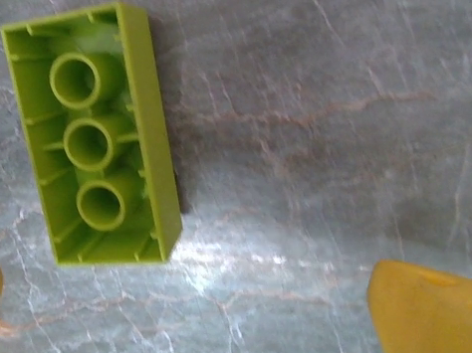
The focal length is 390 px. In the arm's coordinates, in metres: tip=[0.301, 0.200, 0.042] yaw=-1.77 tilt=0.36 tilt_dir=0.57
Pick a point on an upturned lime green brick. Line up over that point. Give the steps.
Upturned lime green brick: pixel (94, 135)
Going straight down, the gripper lands at: (208, 232)
Offset right in the image ≈ -0.028 m
Offset up in the image ≈ 0.031 m
Image right, in the arm's axes = (cos(yaw), sin(yaw)) = (cos(-1.77), sin(-1.77)) = (-0.198, -0.980)
Image up, in the arm's axes = (-sin(yaw), cos(yaw)) = (0.980, -0.198)
Move = offset right × image right + offset up × image up = -0.028 × (-0.198, -0.980) + 0.031 × (0.980, -0.198) = (0.036, 0.021) m
Target = tip + move = (0.301, 0.200) + (0.036, 0.021) = (0.337, 0.221) m
Length of the move = √(0.036² + 0.021²) = 0.042 m
Lined up before moving (within 0.02 m)? 0.042 ≥ 0.02, so no
